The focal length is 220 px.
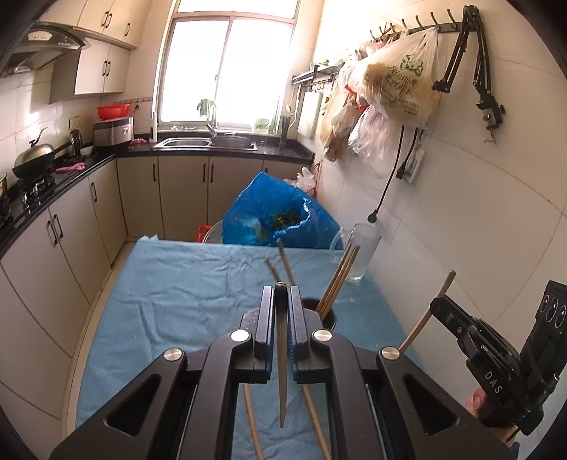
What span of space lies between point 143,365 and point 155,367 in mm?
349

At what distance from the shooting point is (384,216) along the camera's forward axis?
727 millimetres

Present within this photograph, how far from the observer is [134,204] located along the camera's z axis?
1371 millimetres

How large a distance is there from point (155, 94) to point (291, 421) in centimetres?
220.2

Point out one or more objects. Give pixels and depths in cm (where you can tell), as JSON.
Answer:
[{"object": "blue cloth", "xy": [177, 301], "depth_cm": 42.2}, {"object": "black holder cup", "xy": [330, 318], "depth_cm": 35.7}, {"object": "wok", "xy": [35, 159]}, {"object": "dark chopstick", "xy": [282, 372]}, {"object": "blue plastic bag", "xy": [280, 216], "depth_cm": 92.1}]

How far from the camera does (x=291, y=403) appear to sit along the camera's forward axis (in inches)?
11.42

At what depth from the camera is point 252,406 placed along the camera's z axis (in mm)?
274

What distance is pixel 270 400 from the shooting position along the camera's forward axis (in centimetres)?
29.0

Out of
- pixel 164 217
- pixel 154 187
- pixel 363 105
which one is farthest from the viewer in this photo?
pixel 164 217

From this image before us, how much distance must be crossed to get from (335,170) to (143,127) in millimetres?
1693

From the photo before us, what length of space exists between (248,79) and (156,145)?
0.99 metres

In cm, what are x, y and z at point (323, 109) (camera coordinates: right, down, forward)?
(27.7, -85.1, 126.1)

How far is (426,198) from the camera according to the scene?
0.53 metres

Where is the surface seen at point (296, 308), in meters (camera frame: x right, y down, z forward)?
(0.007, 0.033, 0.097)

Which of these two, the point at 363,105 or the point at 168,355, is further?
the point at 363,105

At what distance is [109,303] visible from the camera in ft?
1.17

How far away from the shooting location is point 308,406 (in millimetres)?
287

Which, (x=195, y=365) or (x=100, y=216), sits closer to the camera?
(x=195, y=365)
